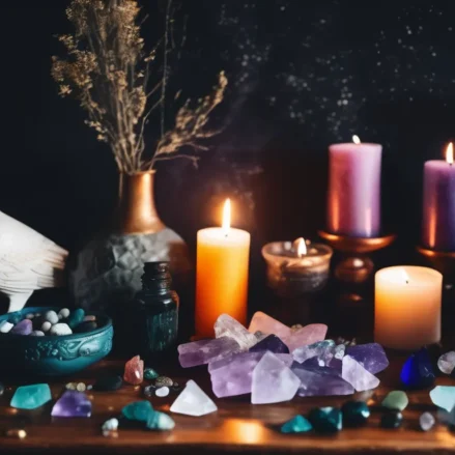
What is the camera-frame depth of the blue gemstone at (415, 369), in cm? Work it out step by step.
Edge pixels: (421, 348), (421, 389)
Real size across the view ≈ 6.1 cm
Apparent size = 389 - 348 = 41 px
Focal length ≈ 790 px
Distance = focal length · real size / apparent size = 790 · 6.1 / 41 = 117.5 cm
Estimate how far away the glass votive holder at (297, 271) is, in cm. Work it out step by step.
Edge pixels: (261, 253), (332, 253)
Real size across the view ≈ 12.8 cm
Apparent size = 332 - 261 = 71 px
Distance = focal length · real size / apparent size = 790 · 12.8 / 71 = 142.4 cm
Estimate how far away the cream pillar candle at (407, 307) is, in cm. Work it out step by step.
Edge pixels: (407, 265), (407, 350)
Real size across the view ≈ 14.5 cm
Apparent size = 350 - 265 = 85 px
Distance = focal length · real size / apparent size = 790 · 14.5 / 85 = 134.8 cm
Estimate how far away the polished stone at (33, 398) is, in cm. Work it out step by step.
Edge pixels: (10, 401), (52, 396)
Real size across the view ≈ 6.1 cm
Apparent size = √((52 - 10)² + (401 - 396)²) = 42 px
Distance = focal length · real size / apparent size = 790 · 6.1 / 42 = 114.7 cm
